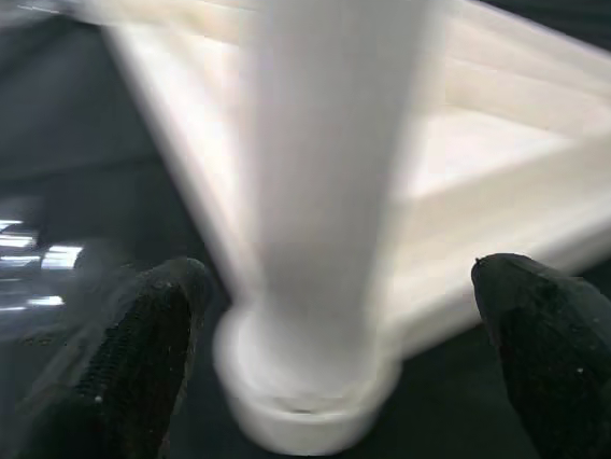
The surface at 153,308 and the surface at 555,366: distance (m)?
0.067 m

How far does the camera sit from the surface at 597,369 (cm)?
6.2 cm

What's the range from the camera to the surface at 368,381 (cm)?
14.5 cm

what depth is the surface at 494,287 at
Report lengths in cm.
8.7 cm

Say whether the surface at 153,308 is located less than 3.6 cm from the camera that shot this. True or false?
false

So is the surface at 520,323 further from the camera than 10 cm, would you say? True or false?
false

